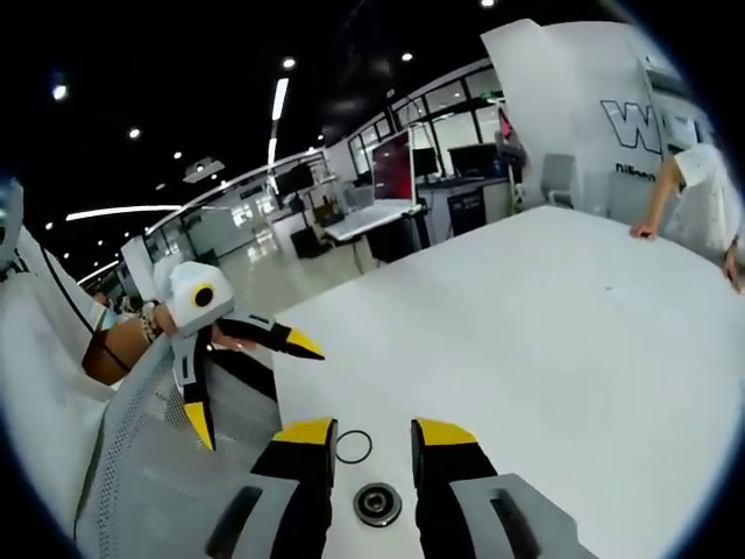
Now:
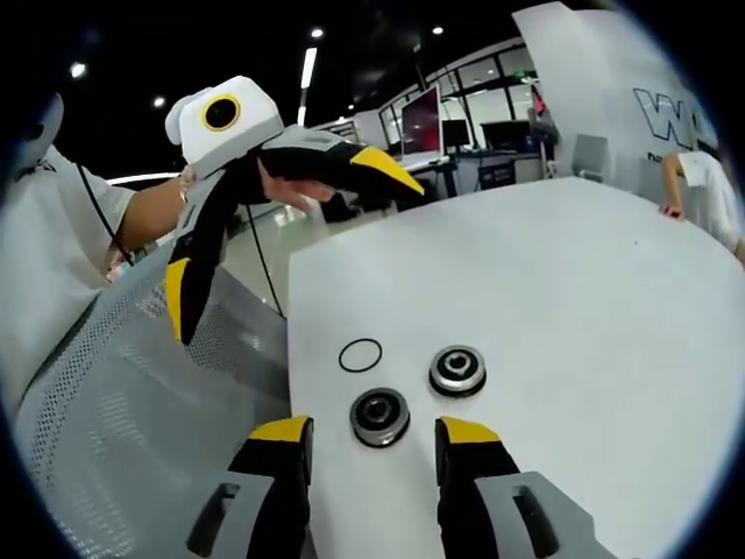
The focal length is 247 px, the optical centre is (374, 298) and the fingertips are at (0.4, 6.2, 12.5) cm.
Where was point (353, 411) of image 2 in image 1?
[355, 501]
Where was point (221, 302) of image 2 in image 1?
[217, 397]
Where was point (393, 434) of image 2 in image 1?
[390, 518]
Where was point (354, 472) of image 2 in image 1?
[362, 546]
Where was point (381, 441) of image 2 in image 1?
[381, 523]
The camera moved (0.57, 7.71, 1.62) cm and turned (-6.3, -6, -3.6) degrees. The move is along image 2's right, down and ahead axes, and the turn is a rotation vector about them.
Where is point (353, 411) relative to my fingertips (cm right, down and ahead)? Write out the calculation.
Same point in image 1: (355, 501)
Lens distortion: too large to triangulate
Depth ≈ 16.2 cm
Right of the camera ≈ -1.5 cm
Down from the camera ≈ 8.0 cm
From the fingertips = (right, down, depth) − fingertips = (-1.5, 8.0, 16.2) − (0.4, 6.2, 12.5) = (-1.9, 1.8, 3.7) cm
Is that point where the fingertips would close? no
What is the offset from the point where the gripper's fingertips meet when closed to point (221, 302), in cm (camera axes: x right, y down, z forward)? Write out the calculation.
Same point in image 1: (217, 397)
Lens distortion: too large to triangulate
Depth ≈ 24.9 cm
Right of the camera ≈ -17.9 cm
Down from the camera ≈ 0.4 cm
From the fingertips = (right, down, depth) − fingertips = (-17.9, 0.4, 24.9) − (0.4, 6.2, 12.5) = (-18.3, -5.8, 12.4) cm
Is that point where the fingertips would close? no
